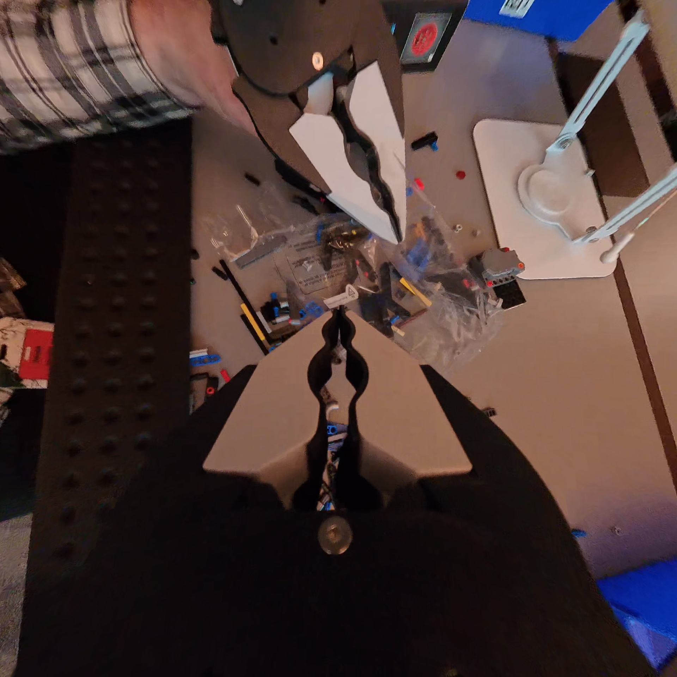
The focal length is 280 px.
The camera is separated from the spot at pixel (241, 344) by 26.4 centimetres.
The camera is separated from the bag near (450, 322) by 30.8 centimetres.
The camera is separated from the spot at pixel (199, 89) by 19.0 centimetres.
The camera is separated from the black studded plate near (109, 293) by 23.1 centimetres.
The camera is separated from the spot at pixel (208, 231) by 27.8 centimetres.
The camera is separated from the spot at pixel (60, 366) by 21.6 centimetres.
